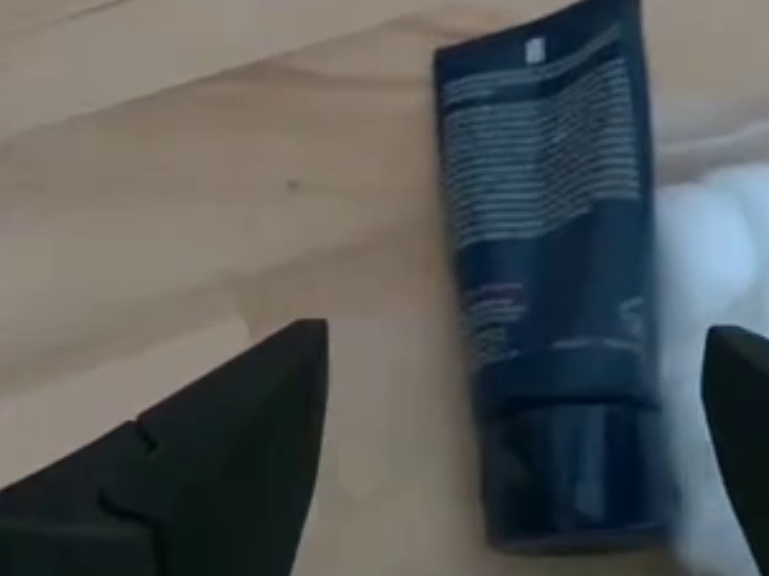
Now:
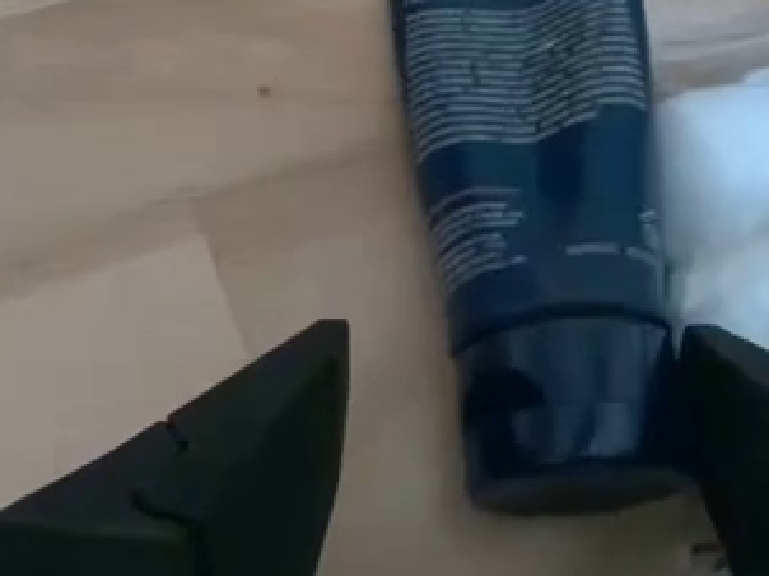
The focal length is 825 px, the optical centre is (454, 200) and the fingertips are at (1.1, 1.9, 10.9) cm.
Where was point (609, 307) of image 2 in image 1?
[610, 391]
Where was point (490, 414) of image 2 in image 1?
[508, 482]
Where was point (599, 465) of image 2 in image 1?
[600, 530]
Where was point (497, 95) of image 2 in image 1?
[518, 187]
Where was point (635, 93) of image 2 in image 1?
[631, 183]
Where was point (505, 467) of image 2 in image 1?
[518, 529]
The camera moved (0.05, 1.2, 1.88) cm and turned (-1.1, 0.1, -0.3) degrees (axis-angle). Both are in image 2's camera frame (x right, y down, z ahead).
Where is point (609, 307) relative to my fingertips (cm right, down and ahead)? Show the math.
Same point in image 1: (610, 391)
Lens distortion: small
Corrected for the turn = (610, 391) rotated by (1.1, -0.1, 0.3) degrees = (607, 375)
Parallax in y = 375 - 307 = 68 px
Pixels from centre = 375 - 200 = 175 px
Depth = (focal length * move down - pixels from centre * move ahead) / parallax = (825 * 1.2 - 175 * 1.88) / 68 = (990 - 329) / 68 = 661 / 68 = 9.7 cm
Right of the camera = (x - centre x) * depth / focal length = (609 - 454) * 9.7 / 825 = 1.8 cm
Down from the camera = (y - centre y) * depth / focal length = (307 - 200) * 9.7 / 825 = 1.3 cm
Offset = (right, down, depth) - fingertips = (1.8, 1.3, 9.7) - (1.1, 1.9, 10.9) = (0.7, -0.6, -1.2) cm
Between the fingers? yes
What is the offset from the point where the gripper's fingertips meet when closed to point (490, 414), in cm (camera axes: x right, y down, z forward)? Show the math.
Same point in image 1: (508, 482)
Lens distortion: small
Corrected for the turn = (508, 482) rotated by (1.1, -0.1, 0.3) degrees = (505, 465)
Parallax in y = 465 - 414 = 51 px
Pixels from centre = 465 - 200 = 265 px
Depth = (focal length * move down - pixels from centre * move ahead) / parallax = (825 * 1.2 - 265 * 1.88) / 51 = (990 - 498.2) / 51 = 491.8 / 51 = 9.6 cm
Right of the camera = (x - centre x) * depth / focal length = (490 - 454) * 9.6 / 825 = 0.4 cm
Down from the camera = (y - centre y) * depth / focal length = (414 - 200) * 9.6 / 825 = 2.5 cm
Offset = (right, down, depth) - fingertips = (0.4, 2.5, 9.6) - (1.1, 1.9, 10.9) = (-0.7, 0.6, -1.3) cm
Between the fingers? yes
